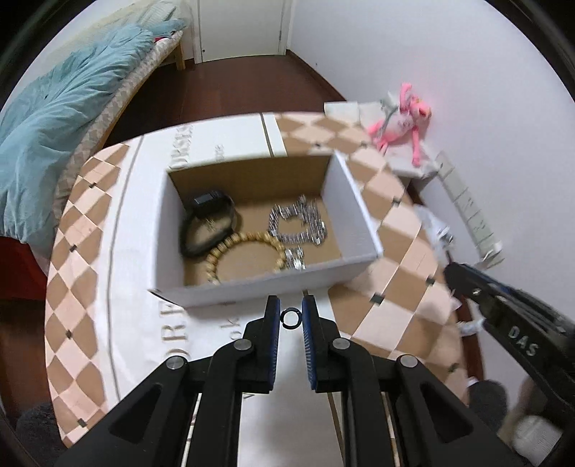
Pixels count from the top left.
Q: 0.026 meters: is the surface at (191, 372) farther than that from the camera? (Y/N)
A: Y.
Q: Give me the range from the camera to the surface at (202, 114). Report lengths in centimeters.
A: Around 104.3 centimeters.
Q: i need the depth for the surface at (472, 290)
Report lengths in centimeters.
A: Around 11.1 centimeters.
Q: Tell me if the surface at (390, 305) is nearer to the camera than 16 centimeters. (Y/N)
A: N.
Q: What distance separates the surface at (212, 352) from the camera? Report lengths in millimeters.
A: Around 181 millimeters.
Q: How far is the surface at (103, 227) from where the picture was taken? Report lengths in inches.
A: Around 8.7 inches.
